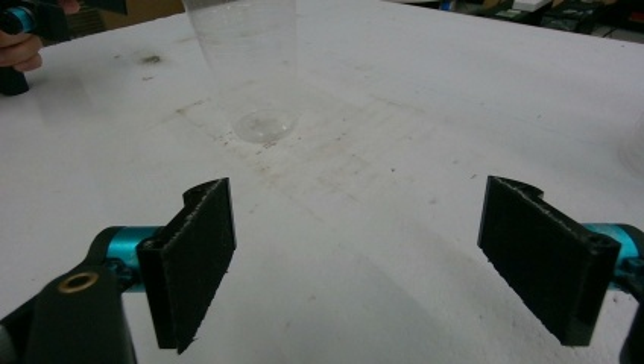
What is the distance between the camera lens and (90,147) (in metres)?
0.23

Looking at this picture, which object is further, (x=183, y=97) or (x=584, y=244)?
(x=183, y=97)

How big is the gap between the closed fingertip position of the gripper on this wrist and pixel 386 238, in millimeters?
53

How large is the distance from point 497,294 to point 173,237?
12.3cm

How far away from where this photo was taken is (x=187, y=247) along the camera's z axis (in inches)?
2.84

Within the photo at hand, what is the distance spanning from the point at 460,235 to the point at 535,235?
0.260ft

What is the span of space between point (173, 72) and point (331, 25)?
204 mm

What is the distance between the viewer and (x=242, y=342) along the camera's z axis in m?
0.12

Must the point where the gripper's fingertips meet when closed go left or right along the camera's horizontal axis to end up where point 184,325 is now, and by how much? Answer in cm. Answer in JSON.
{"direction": "left", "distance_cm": 3.8}

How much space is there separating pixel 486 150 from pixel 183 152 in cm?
19.5

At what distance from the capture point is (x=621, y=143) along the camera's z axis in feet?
0.65

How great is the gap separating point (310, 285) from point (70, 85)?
32.8 centimetres

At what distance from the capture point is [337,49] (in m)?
0.35

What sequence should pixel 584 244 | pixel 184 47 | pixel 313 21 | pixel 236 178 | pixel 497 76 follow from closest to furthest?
pixel 584 244, pixel 236 178, pixel 497 76, pixel 184 47, pixel 313 21

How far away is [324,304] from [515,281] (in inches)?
2.86

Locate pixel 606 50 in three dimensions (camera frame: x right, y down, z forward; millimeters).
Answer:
(262, -120, 302)

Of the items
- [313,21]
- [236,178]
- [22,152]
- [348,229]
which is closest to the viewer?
[348,229]

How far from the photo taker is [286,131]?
22.9 cm

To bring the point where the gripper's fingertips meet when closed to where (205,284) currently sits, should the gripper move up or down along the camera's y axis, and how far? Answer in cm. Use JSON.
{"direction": "down", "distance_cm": 1.8}

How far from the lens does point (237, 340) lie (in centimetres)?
12.4

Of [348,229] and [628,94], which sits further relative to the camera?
[628,94]

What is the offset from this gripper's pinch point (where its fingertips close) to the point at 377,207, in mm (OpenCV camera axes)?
(20, 7, 59)

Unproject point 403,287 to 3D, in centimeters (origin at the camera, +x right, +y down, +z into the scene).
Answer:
(3.4, 4.4, 13.6)

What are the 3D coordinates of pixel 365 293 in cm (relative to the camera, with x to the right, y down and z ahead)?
(1.8, 4.6, 13.5)

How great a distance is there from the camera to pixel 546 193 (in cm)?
17.0

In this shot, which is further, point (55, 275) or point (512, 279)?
point (55, 275)

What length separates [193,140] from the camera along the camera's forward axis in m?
0.23
